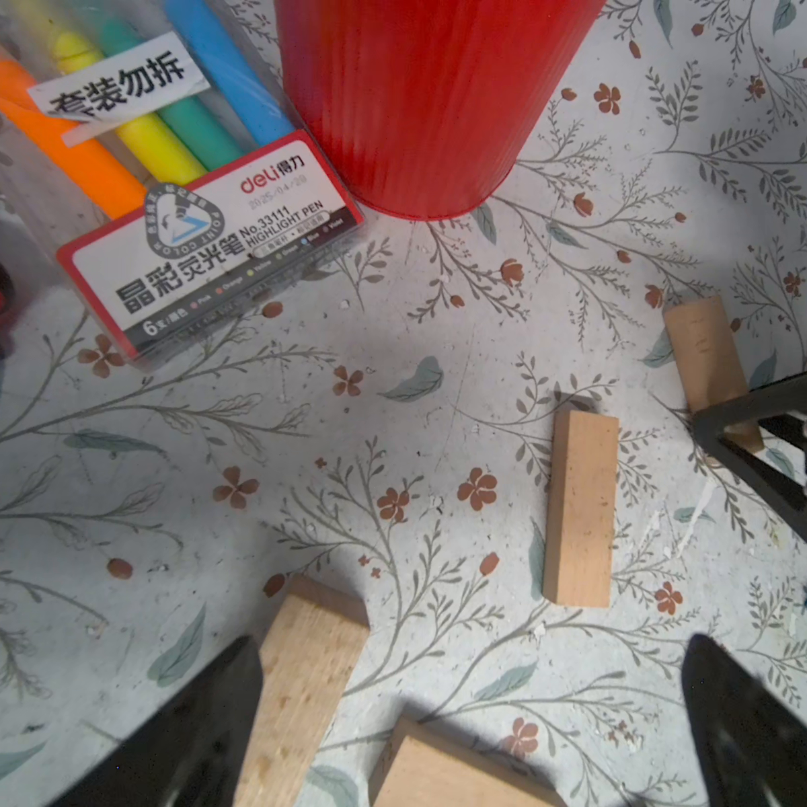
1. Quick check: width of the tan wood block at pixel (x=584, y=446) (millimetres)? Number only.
28
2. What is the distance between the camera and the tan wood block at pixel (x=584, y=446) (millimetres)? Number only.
193
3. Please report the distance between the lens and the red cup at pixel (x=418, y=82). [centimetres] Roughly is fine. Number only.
13
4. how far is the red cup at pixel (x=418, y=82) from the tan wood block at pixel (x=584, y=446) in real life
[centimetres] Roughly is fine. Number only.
14
